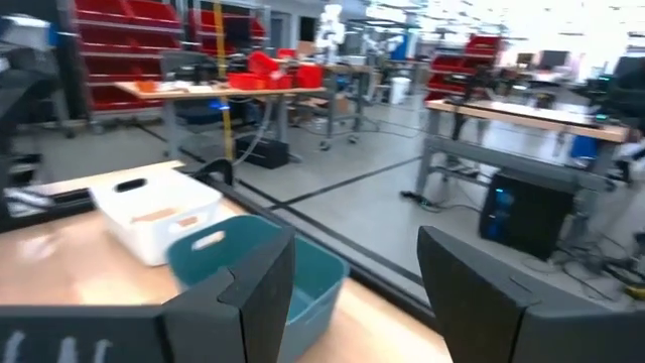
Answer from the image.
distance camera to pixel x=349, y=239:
2.12 meters
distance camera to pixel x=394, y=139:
4.50 meters
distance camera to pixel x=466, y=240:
2.29 meters
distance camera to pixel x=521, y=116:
2.31 meters
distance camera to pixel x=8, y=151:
0.44 meters
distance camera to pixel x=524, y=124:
2.30 meters
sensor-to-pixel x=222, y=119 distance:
3.28 meters
